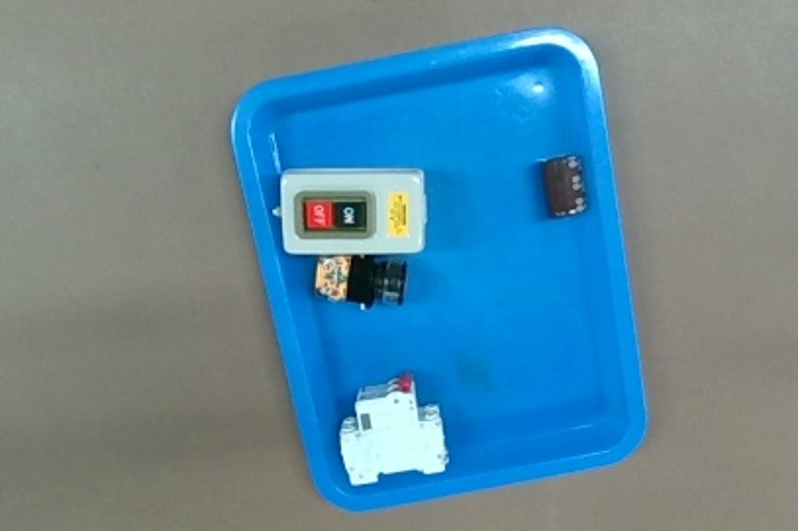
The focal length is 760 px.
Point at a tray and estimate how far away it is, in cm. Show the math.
Pixel: (510, 330)
Edges: (404, 56), (488, 486)
Span in pixels = sqrt((488 - 404)^2 + (486 - 56)^2) = 438 px
Real span ≈ 33.2 cm
Distance = focal length * real span / span in pixels = 760 * 33.2 / 438 = 57.6 cm
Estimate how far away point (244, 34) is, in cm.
55.4
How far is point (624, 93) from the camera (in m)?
0.568
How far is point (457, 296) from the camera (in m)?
0.599
